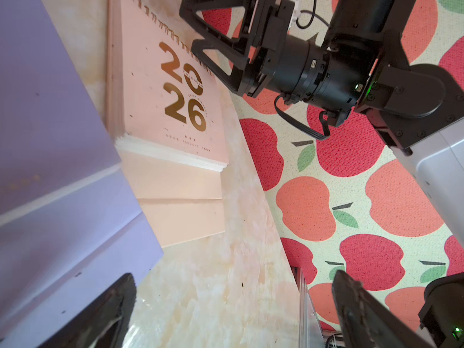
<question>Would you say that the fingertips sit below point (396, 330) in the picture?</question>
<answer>no</answer>
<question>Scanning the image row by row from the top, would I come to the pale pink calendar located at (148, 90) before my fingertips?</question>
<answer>yes</answer>
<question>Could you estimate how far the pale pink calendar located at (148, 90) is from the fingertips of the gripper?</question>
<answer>6.3 inches</answer>
